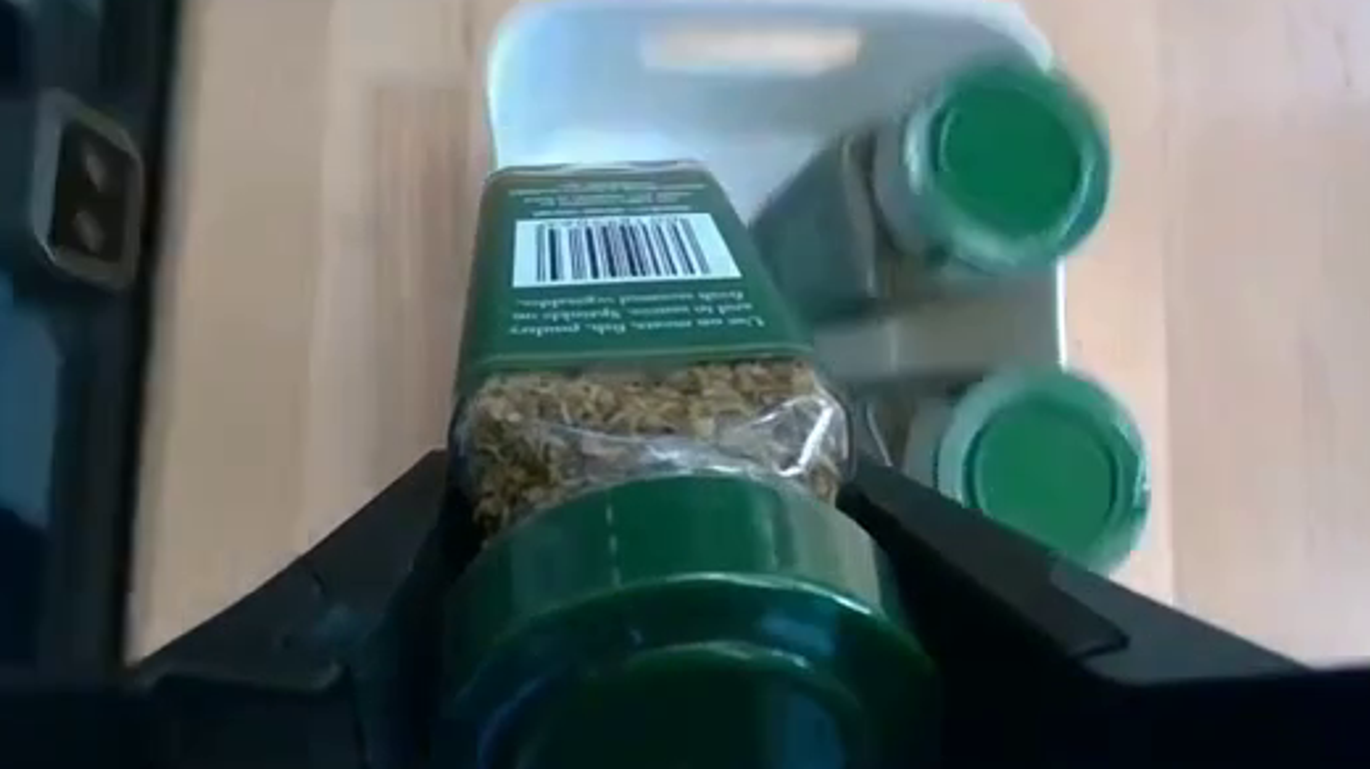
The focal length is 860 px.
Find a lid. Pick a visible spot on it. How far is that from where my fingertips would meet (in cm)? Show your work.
Where the fingertips would meet: pixel (645, 495), depth ≈ 10.9 cm
Lid: pixel (1044, 456), depth ≈ 16.3 cm
Forward = object depth - fingertip depth = 16.3 - 10.9 = 5.4 cm
Right of the fingertips ≈ 8.2 cm
Down from the fingertips ≈ 0.2 cm
Straight-line distance = √(forward² + right² + down²) = √(5.4² + 8.2² + 0.2²) = 9.8 cm
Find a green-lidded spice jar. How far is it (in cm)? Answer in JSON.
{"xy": [686, 675], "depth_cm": 6.4}
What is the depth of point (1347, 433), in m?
0.28
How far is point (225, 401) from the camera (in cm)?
26.9
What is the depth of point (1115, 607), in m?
0.07
